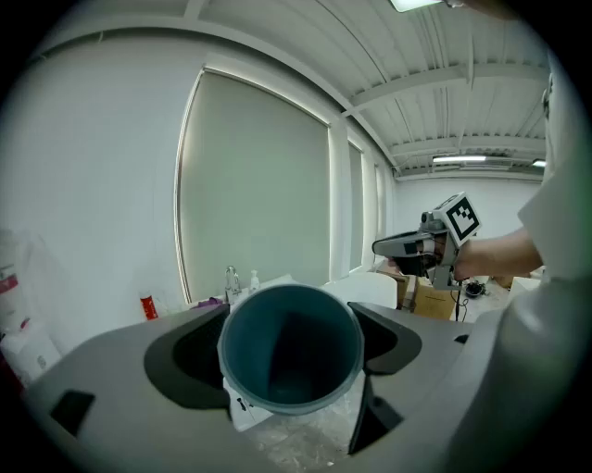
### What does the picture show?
It shows a teal cup-like container held between gripper jaws in a bright white room, with a person's arm and a second device on the right.

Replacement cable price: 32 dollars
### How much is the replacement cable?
The replacement cable costs 32 dollars.

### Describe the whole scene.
A fisheye view shows a gripper holding a round teal container in a white room with tall covered windows. On the right, a person's arm is next to another device with a black-and-white square marker. Cardboard boxes and other items are in the background under a white ceiling with beams and lights.

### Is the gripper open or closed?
The gripper is partly open, with its jaws on either side of the teal container.

### If I'm looking through this camera, how far away is the spot at pixel (387, 187)?
2918 millimeters, roughly.

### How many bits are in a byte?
A byte normally has eight bits.

